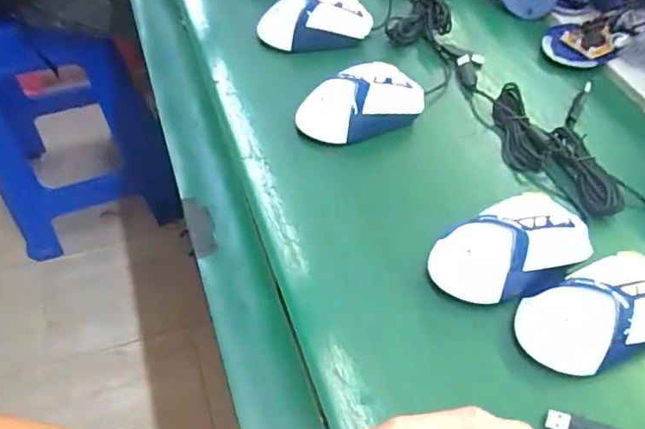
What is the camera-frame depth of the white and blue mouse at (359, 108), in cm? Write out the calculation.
Edge pixels: (296, 128), (420, 85)
Physical size parallel to the image plane ≈ 12.3 cm
Size in pixels = √((420 − 296)² + (128 − 85)²) = 131 px
Focal length ≈ 520 px
Distance from the camera = focal length × physical size ÷ size in pixels = 520 × 12.3 ÷ 131 = 48.8 cm
